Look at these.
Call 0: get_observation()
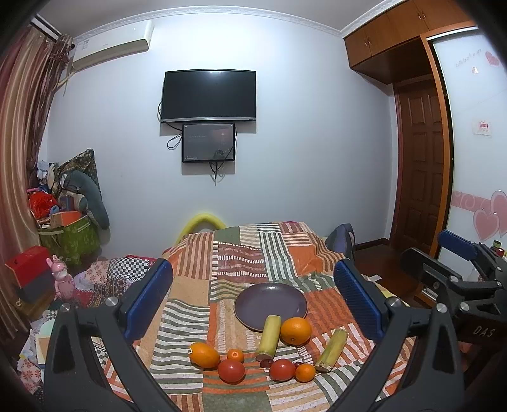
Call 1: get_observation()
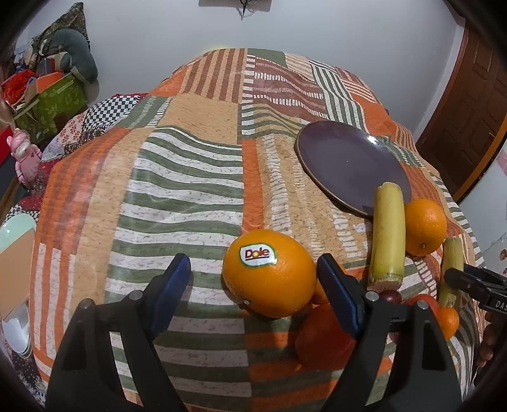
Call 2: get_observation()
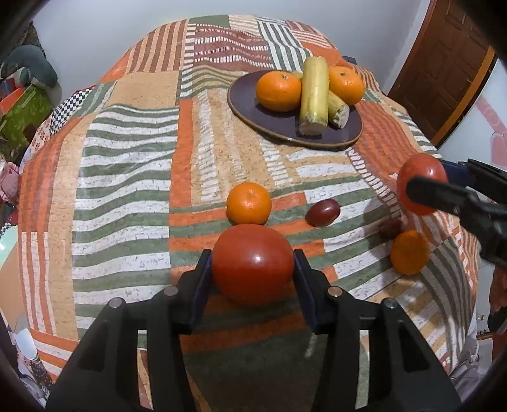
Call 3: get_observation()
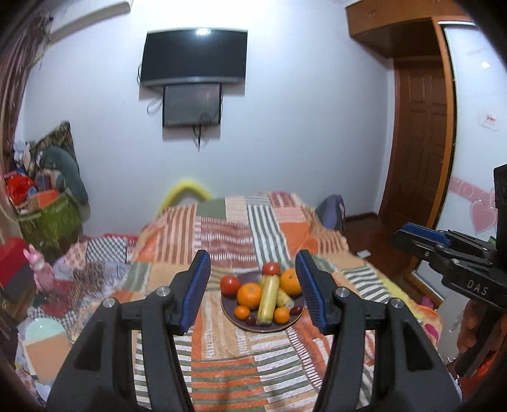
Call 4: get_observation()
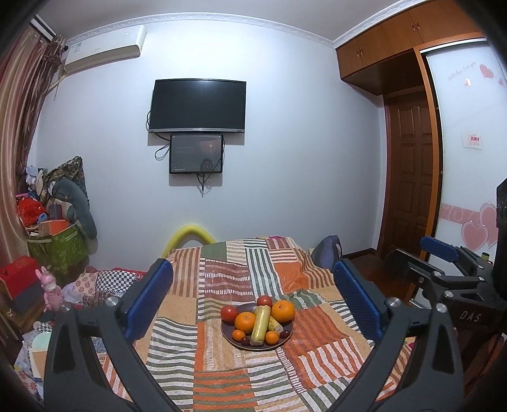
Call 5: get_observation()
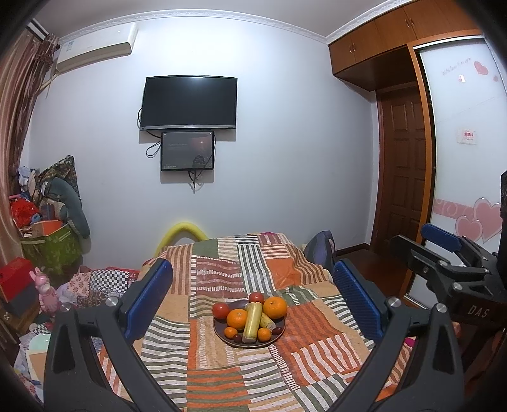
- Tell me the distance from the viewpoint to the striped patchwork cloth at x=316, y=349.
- About 0.33 metres from the camera.
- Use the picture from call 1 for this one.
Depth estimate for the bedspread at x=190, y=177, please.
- Somewhere near 0.20 metres.
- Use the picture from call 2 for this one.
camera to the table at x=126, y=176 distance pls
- Approximately 0.17 metres.
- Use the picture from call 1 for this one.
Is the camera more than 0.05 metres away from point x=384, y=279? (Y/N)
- Y.
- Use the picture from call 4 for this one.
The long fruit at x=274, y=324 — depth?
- Looks like 0.43 metres.
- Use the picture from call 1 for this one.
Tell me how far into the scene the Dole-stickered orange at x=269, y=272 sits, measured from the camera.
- It's 0.09 metres away.
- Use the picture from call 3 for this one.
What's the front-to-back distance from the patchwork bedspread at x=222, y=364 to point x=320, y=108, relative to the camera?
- The gap is 1.18 metres.
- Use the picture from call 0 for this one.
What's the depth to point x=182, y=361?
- It's about 0.28 metres away.
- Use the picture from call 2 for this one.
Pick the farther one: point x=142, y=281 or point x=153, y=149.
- It would be point x=153, y=149.
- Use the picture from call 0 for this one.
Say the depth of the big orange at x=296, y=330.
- 0.33 metres from the camera.
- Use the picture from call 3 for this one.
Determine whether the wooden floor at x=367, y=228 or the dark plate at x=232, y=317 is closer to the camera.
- The dark plate, by the look of it.
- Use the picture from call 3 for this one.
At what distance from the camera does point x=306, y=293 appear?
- Point x=306, y=293 sits about 0.08 metres away.
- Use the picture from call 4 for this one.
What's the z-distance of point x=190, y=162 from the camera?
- It's 1.32 metres away.
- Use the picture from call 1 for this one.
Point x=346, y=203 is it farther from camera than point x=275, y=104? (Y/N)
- N.
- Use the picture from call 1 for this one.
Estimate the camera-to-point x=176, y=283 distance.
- Point x=176, y=283 sits about 0.09 metres away.
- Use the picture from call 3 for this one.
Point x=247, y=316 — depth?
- Estimated at 0.36 metres.
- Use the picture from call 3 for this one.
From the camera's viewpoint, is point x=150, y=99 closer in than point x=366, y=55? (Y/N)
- Y.
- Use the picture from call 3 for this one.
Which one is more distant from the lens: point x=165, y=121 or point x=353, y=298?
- That's point x=165, y=121.
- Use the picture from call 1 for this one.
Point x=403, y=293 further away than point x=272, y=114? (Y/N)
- N.
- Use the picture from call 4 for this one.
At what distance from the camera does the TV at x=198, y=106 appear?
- 1.27 metres, roughly.
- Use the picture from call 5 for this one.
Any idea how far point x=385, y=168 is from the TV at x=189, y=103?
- Close to 2.13 metres.
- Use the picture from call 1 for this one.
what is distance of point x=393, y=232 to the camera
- I'd estimate 0.14 metres.
